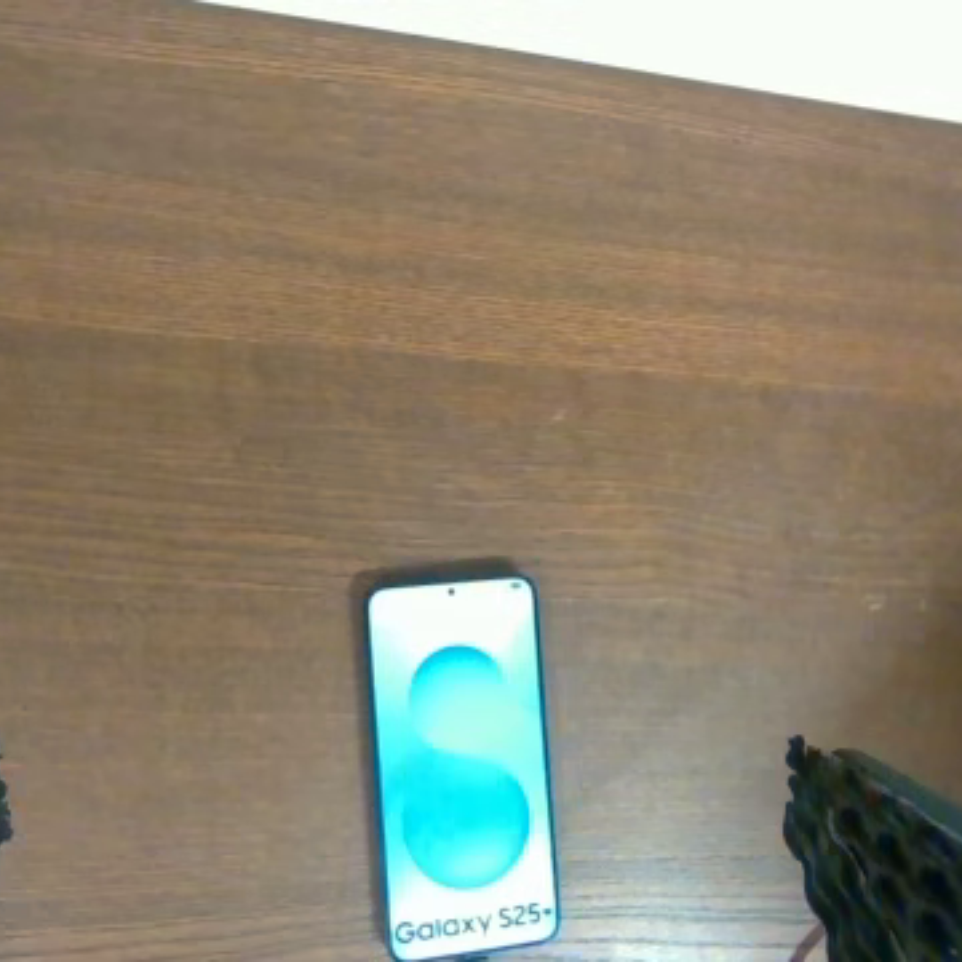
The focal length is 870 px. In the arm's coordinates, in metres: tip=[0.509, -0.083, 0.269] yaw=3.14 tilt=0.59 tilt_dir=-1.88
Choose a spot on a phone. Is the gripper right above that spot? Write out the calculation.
Phone: pixel (455, 629)
Going straight down, the gripper lands at: (283, 628)
Gap right in the image ≈ 0.072 m
Gap up in the image ≈ -0.001 m
Image right, in the arm's axes = (cos(yaw), sin(yaw)) = (cos(3.14), sin(3.14)) = (-1.000, 0.002)
Image up, in the arm's axes = (-sin(yaw), cos(yaw)) = (-0.002, -1.000)
Move = gap right × image right + gap up × image up = 0.072 × (-1.000, 0.002) + (-0.001) × (-0.002, -1.000) = (-0.072, 0.001) m
Target = tip + move = (0.509, -0.083) + (-0.072, 0.001) = (0.437, -0.082) m
Length of the move = √((-0.072)² + 0.001²) = 0.072 m
Lined up (within 0.02 m)? 0.072 ≥ 0.02, so no
